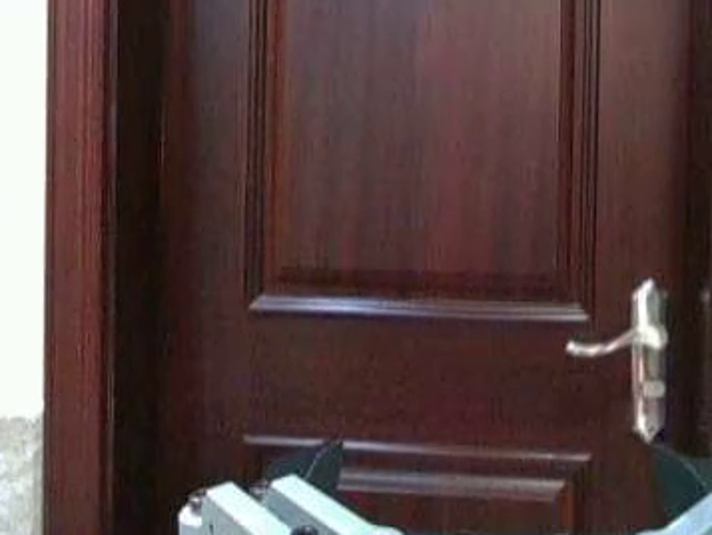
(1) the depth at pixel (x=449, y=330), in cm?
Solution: 80.0 centimetres
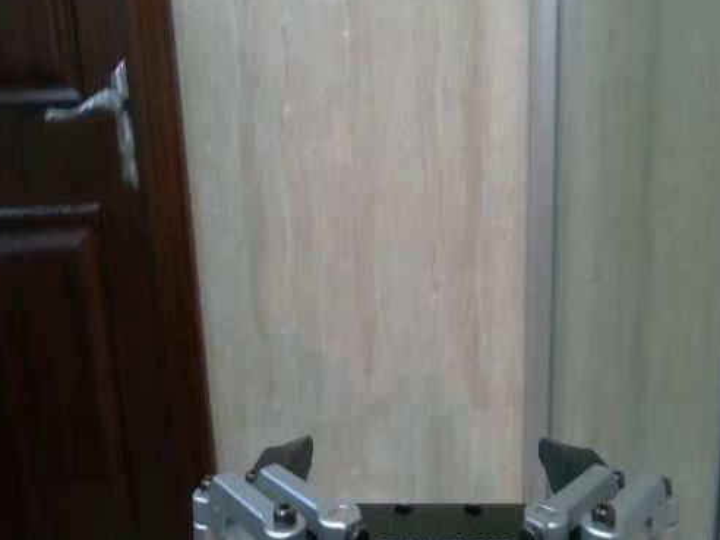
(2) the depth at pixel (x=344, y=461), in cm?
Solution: 75.1 centimetres
